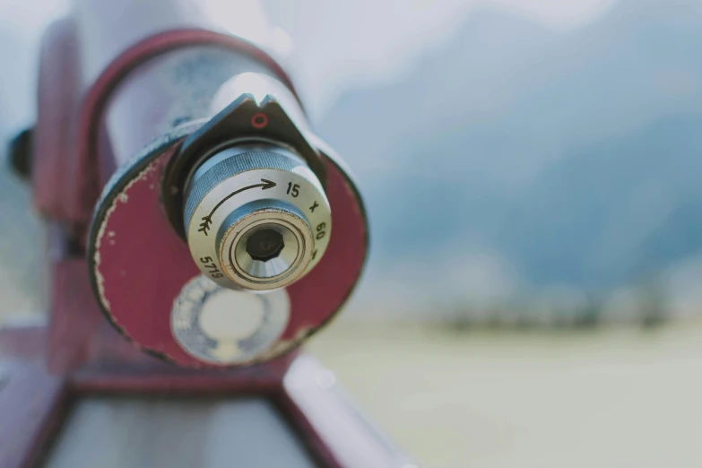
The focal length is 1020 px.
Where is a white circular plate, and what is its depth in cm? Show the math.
Pixel: (227, 322)
Endpoints: (170, 319), (287, 324)
Span in pixels = sqrt((287 - 170)**2 + (324 - 319)**2) = 117 px
Actual span ~ 4.7 cm
Distance from the camera = focal length * actual span / span in pixels = 1020 * 4.7 / 117 = 41.0 cm
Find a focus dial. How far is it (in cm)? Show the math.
Pixel: (255, 218)
Endpoints: (203, 162), (307, 270)
Span in pixels = sqrt((307 - 203)**2 + (270 - 162)**2) = 150 px
Actual span ~ 5.0 cm
Distance from the camera = focal length * actual span / span in pixels = 1020 * 5.0 / 150 = 34.0 cm
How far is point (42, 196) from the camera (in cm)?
47.5
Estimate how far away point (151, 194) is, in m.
0.384
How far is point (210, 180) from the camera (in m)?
0.344
